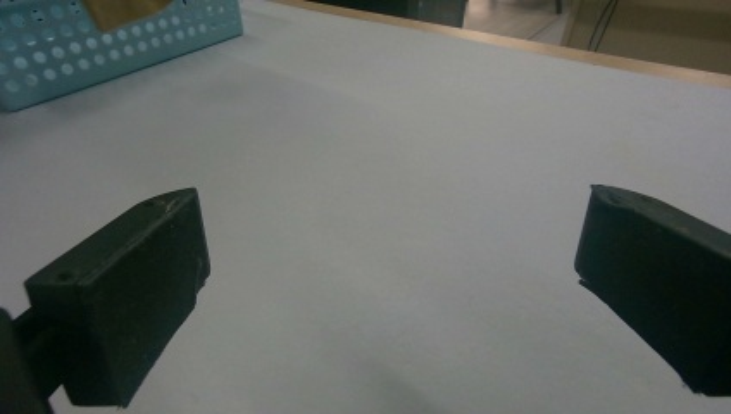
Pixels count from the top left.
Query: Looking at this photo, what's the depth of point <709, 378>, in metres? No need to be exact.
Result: around 0.06 metres
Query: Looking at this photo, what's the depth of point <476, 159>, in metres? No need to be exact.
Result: around 0.26 metres
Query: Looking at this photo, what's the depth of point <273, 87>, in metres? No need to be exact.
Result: around 0.36 metres
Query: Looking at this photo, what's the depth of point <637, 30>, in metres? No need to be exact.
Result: around 1.21 metres
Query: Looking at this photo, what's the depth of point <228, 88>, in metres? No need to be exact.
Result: around 0.36 metres
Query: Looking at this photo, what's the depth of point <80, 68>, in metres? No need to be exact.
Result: around 0.35 metres
